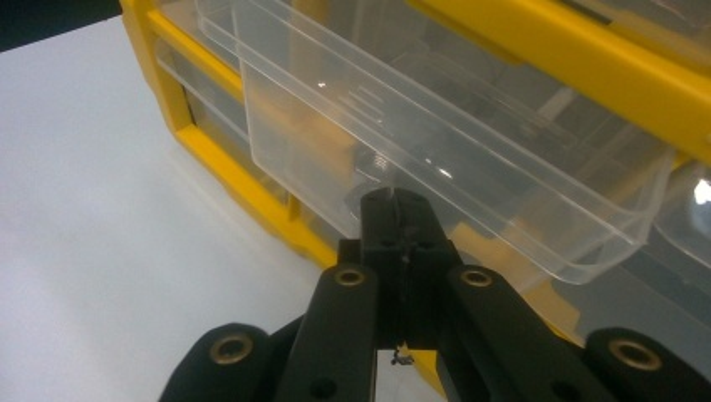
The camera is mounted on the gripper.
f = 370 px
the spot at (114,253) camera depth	10 in
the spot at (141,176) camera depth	11 in
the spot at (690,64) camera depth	3 in
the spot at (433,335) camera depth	3 in
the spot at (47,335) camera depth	9 in
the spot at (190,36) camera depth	8 in
